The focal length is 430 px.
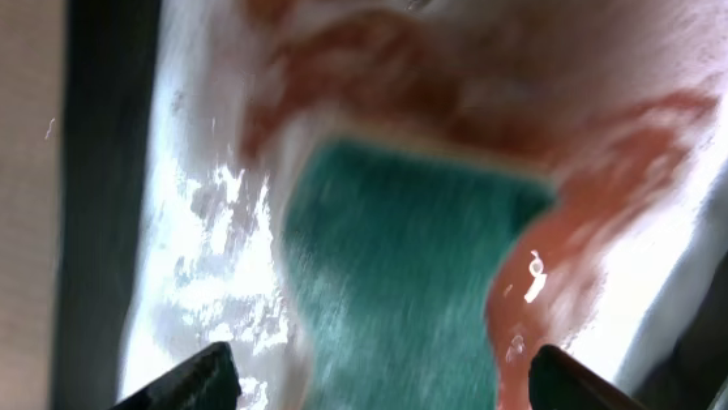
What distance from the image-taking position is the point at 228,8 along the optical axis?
0.12 m

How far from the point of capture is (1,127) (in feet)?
0.43

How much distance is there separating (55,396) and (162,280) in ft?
0.22

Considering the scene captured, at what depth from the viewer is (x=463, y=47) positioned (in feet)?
0.39

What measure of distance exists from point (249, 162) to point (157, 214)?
0.111 feet

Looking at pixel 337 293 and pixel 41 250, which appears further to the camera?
pixel 41 250

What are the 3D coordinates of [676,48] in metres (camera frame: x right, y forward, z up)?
(0.092, 0.120, 0.046)

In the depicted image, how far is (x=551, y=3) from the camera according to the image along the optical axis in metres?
0.12

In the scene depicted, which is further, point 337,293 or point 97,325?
point 97,325

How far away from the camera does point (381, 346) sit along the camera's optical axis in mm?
117

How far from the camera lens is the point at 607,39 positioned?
4.70 inches

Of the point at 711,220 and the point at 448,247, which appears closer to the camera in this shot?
the point at 448,247

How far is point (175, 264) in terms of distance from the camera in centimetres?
13.8

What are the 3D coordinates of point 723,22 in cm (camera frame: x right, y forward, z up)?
(10.4, 11.8, 5.3)

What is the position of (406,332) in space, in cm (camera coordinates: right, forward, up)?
(1.2, 11.6, -3.5)

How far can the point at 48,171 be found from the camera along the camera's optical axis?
5.34 inches

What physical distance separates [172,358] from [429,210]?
0.10 metres

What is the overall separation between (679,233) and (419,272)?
0.10 m

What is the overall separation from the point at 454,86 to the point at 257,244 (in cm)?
7.7

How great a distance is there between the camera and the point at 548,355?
85 millimetres

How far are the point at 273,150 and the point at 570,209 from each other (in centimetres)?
9.6
